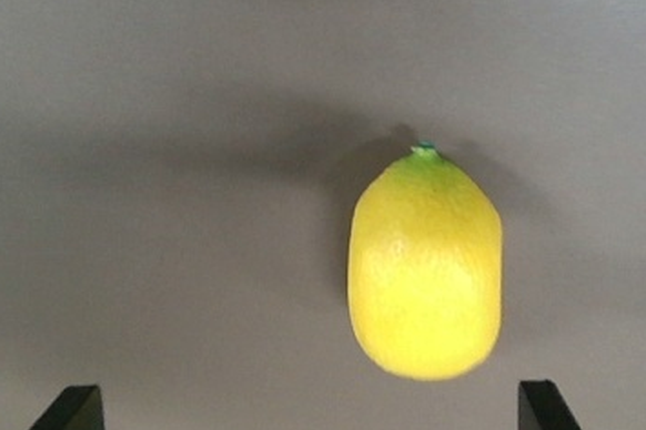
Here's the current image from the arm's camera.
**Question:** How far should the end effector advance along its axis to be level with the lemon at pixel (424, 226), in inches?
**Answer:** Roughly 3.0 inches.

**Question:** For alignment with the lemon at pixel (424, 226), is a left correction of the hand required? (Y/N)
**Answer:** N.

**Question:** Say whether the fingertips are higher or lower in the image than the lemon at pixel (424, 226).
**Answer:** Lower.

